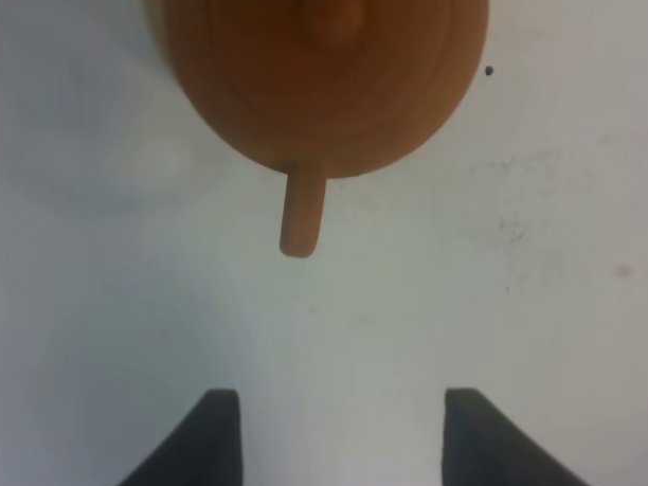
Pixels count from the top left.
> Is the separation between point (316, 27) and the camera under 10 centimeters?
no
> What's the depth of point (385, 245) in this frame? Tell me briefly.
The depth is 26 centimeters.
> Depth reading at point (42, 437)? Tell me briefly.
The camera is 29 centimeters from point (42, 437).
